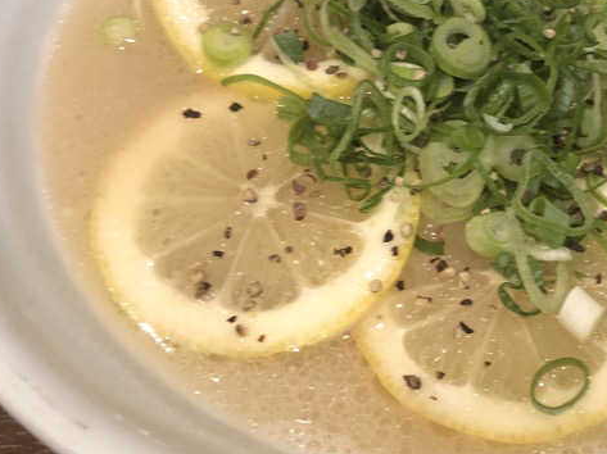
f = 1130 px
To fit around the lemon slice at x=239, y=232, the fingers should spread 6 cm.
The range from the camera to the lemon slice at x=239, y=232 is 21 cm.
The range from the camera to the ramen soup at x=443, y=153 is 21 cm.
